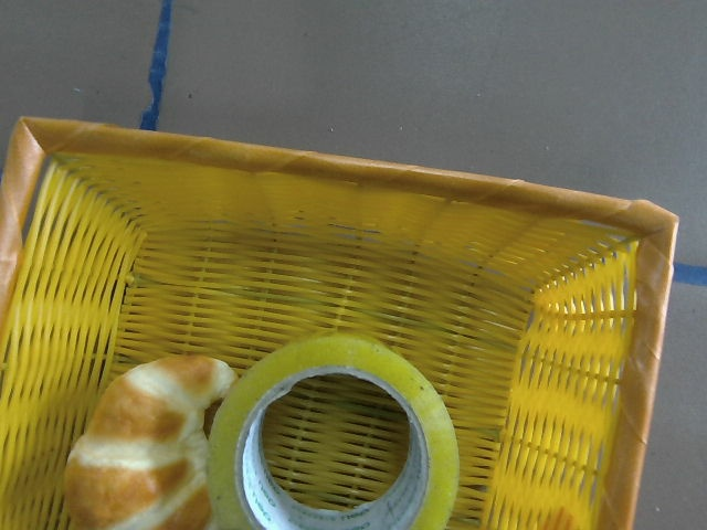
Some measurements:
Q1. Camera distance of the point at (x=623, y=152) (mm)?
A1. 277 mm

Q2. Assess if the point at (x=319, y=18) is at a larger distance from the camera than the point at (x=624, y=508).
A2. yes

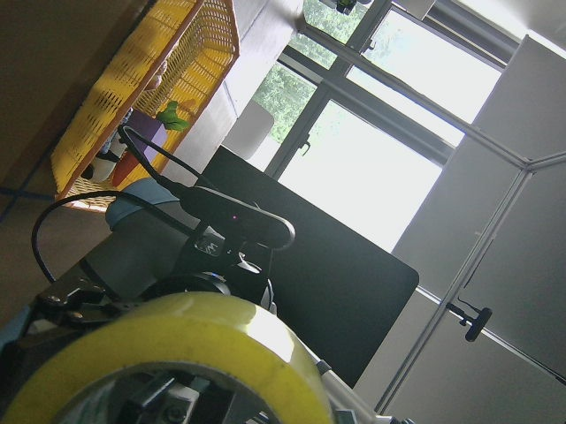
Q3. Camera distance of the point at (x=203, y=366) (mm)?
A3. 130 mm

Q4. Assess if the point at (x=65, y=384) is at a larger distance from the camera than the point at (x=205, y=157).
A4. no

